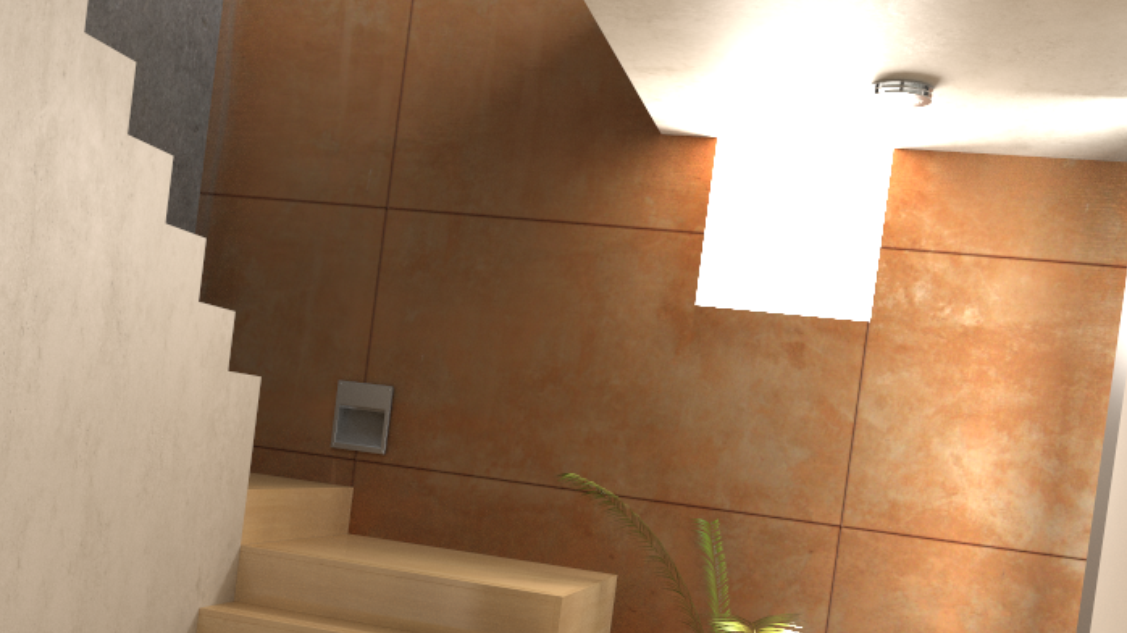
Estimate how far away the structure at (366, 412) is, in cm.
552.7
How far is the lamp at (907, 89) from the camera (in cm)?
415.9
